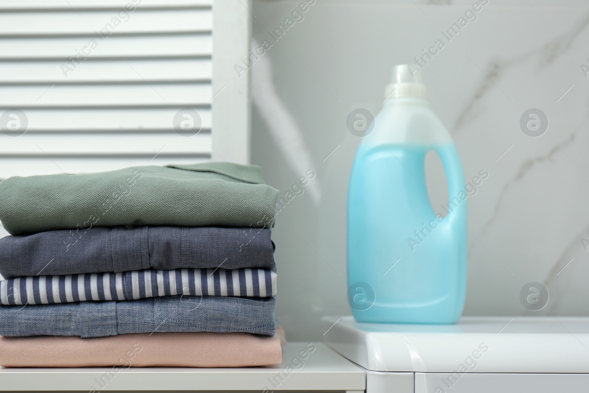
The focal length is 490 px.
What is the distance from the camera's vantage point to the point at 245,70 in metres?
0.71

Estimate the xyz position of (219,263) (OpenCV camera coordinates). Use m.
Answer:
(-0.08, 0.07, 0.49)

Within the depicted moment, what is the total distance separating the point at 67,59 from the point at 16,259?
1.21ft

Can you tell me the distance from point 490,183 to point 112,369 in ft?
2.17

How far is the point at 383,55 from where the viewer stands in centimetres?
84

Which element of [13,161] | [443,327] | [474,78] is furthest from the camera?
[474,78]

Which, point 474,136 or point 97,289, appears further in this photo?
point 474,136

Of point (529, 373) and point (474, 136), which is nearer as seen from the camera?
point (529, 373)

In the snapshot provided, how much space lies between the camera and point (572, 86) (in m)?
0.86

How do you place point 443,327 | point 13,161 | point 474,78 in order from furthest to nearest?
point 474,78 → point 13,161 → point 443,327

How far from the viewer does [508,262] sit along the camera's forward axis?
833 millimetres

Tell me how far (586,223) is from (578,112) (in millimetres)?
190

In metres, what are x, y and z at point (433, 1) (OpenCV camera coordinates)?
(0.24, -0.33, 0.85)

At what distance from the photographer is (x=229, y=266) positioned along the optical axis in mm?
494

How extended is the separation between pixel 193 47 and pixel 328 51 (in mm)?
237

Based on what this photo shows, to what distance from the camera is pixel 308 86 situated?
0.83m

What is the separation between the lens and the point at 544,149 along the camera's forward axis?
85cm

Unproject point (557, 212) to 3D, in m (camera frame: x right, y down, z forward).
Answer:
(0.44, 0.03, 0.84)

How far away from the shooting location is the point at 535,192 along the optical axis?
84 cm

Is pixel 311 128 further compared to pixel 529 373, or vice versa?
pixel 311 128

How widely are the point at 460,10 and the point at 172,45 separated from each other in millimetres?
491

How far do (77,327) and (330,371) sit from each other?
0.26 metres

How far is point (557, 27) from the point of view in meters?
0.87
